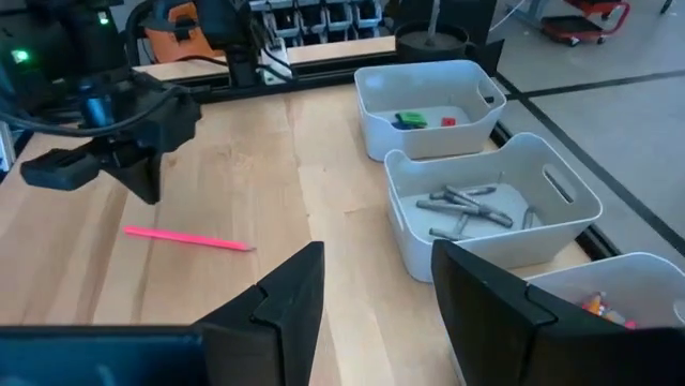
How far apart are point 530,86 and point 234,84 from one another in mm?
2170

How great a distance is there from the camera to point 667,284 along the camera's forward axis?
1.003 feet

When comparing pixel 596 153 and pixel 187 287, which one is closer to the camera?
pixel 187 287

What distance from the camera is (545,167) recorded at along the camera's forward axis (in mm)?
406

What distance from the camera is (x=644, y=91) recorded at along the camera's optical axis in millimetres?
2129

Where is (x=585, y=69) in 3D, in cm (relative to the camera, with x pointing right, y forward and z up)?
(165.8, 234.6, 86.0)

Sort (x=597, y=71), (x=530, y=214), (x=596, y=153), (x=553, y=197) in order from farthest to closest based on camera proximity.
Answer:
(x=597, y=71)
(x=596, y=153)
(x=530, y=214)
(x=553, y=197)

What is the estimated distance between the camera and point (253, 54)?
59.3 cm

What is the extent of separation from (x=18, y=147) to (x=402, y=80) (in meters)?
0.617

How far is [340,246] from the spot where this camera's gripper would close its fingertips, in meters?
0.299

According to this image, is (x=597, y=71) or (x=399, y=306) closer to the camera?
(x=399, y=306)

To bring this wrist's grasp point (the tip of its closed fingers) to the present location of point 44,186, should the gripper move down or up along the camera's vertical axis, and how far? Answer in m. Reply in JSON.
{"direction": "up", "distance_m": 0.026}

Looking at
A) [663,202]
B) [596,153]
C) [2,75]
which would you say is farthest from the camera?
[596,153]

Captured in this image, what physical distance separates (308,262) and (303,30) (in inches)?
90.68

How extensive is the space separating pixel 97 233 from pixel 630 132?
2.386 meters

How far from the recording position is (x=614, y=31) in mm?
2701

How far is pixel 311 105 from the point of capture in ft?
2.002

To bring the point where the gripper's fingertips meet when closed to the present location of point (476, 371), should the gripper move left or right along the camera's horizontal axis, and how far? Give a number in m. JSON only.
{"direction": "right", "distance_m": 0.020}

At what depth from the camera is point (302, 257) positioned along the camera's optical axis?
3.56 inches

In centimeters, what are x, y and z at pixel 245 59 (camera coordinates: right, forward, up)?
(-16.8, 59.1, 23.2)

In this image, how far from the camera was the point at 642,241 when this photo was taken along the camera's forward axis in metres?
1.376

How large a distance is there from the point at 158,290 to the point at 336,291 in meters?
0.192

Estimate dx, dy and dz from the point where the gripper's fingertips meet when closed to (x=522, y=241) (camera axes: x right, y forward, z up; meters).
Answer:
(0.161, 0.221, -0.026)

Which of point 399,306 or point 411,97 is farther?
point 411,97

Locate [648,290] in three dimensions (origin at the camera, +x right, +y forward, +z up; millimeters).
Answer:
(284, 320, -89)

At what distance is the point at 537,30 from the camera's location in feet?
9.168

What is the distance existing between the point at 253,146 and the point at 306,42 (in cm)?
187.6
